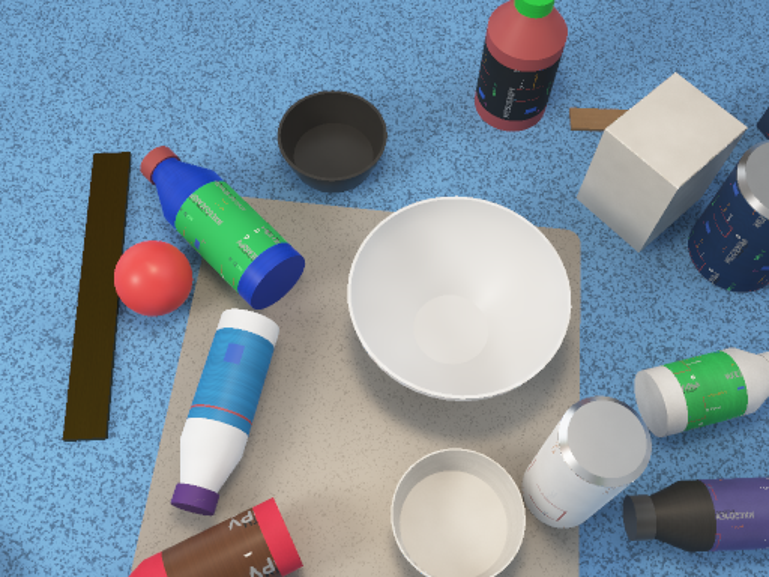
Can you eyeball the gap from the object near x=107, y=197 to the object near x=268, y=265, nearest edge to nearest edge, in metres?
About 0.025 m
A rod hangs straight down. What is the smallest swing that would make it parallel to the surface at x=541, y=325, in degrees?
About 35 deg
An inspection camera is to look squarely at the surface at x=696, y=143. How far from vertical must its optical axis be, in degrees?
About 0 deg
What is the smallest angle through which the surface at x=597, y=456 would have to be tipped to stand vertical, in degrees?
About 90 deg
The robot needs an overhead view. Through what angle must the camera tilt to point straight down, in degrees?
About 26 deg
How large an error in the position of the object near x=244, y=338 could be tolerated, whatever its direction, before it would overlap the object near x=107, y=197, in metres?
About 0.061 m
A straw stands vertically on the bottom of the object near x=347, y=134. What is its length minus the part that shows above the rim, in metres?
About 0.030 m
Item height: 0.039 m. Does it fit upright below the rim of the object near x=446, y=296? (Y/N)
Y
